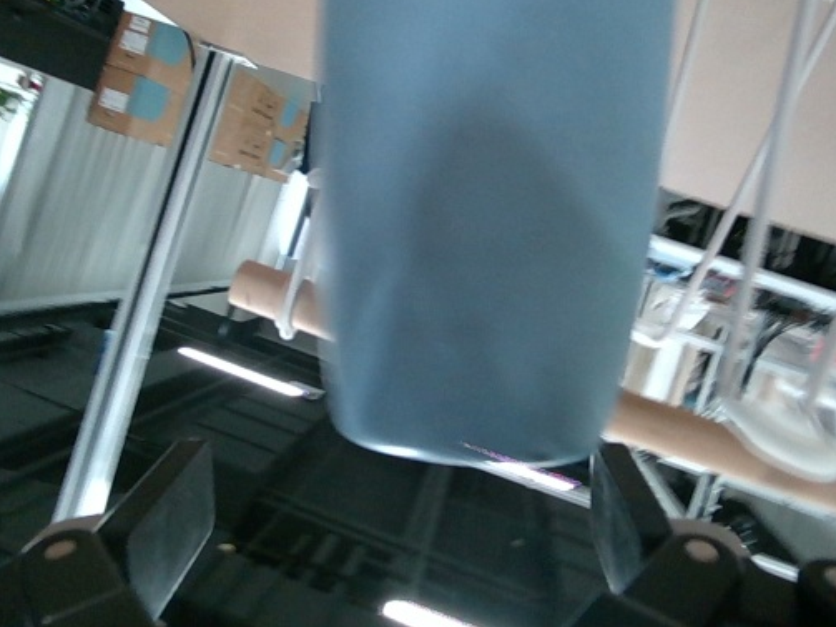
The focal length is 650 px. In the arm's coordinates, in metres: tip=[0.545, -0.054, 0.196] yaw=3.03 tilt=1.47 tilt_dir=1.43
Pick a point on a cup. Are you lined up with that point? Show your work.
Cup: pixel (494, 147)
Where the gripper would land, going straight down: above the image
Offset right in the image ~ -0.006 m
Offset up in the image ~ 0.057 m, ignoring height (the point only appears below the landing spot because of the viewpoint)
Image right, in the arm's axes = (cos(yaw), sin(yaw)) = (cos(3.03), sin(3.03)) = (-0.994, 0.111)
Image up, in the arm's axes = (-sin(yaw), cos(yaw)) = (-0.111, -0.994)
Move = offset right * image right + offset up * image up = -0.006 * (-0.994, 0.111) + 0.057 * (-0.111, -0.994) = (0.000, -0.057) m
New position = tip + move = (0.545, -0.054) + (0.000, -0.057) = (0.545, -0.111) m
Length of the move = sqrt(0.000**2 + (-0.057)**2) = 0.057 m
Lined up (within 0.02 m)? 0.057 >= 0.02, so no
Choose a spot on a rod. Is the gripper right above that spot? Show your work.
Rod: pixel (687, 428)
Where the gripper would land, going straight down: above the image
Offset right in the image ~ 0.066 m
Offset up in the image ~ -0.003 m
Image right, in the arm's axes = (cos(yaw), sin(yaw)) = (cos(3.03), sin(3.03)) = (-0.994, 0.111)
Image up, in the arm's axes = (-sin(yaw), cos(yaw)) = (-0.111, -0.994)
Move = offset right * image right + offset up * image up = 0.066 * (-0.994, 0.111) + (-0.003) * (-0.111, -0.994) = (-0.065, 0.010) m
New position = tip + move = (0.545, -0.054) + (-0.065, 0.010) = (0.480, -0.044) m
Length of the move = sqrt((-0.065)**2 + 0.010**2) = 0.066 m
Lined up (within 0.02 m)? 0.066 >= 0.02, so no
